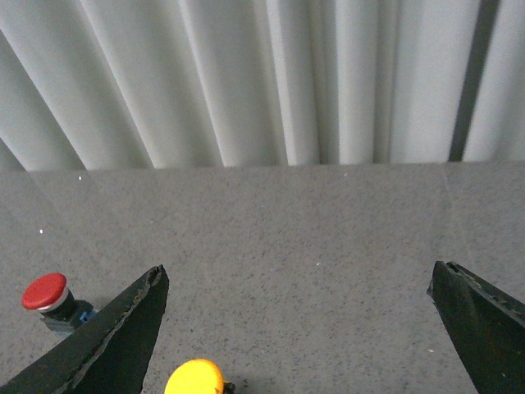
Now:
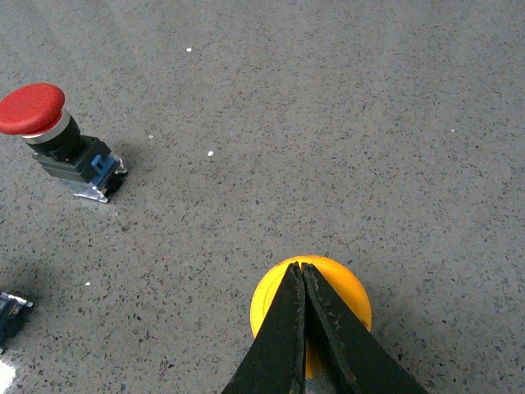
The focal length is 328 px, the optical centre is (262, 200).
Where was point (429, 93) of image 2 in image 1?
[304, 239]
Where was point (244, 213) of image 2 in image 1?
[182, 339]
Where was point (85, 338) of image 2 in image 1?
out of view
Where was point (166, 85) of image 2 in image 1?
[134, 251]
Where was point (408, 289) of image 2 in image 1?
[283, 378]
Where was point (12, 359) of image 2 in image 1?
out of view
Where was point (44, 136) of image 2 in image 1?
[52, 307]
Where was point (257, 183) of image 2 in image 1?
[192, 317]
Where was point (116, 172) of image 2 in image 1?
hidden
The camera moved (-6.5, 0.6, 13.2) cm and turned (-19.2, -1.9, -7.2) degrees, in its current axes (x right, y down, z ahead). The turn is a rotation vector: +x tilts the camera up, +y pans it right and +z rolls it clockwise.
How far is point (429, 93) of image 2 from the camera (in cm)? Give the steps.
Same point in image 1: (304, 239)
Lens distortion: small
Corrected for the turn = (304, 239) rotated by (19.2, 1.9, 7.2) degrees = (318, 134)
Shift in x = 318 - 429 = -111 px
Pixels from centre = 318 - 262 = 56 px
Depth = (focal length · move right - pixels from centre · move ahead) / shift = (328 · (-6.5) - 56 · 13.2) / (-111) = (-2132 - 739.2) / (-111) = -2871.2 / (-111) = 25.9 cm
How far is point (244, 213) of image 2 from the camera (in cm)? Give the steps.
Same point in image 1: (182, 339)
Lens distortion: small
Corrected for the turn = (182, 339) rotated by (19.2, 1.9, 7.2) degrees = (190, 212)
Shift in x = 190 - 244 = -54 px
Pixels from centre = 190 - 262 = -72 px
Depth = (focal length · move right - pixels from centre · move ahead) / shift = (328 · (-6.5) - (-72) · 13.2) / (-54) = (-2132 - (-950.4)) / (-54) = -1181.6 / (-54) = 21.9 cm
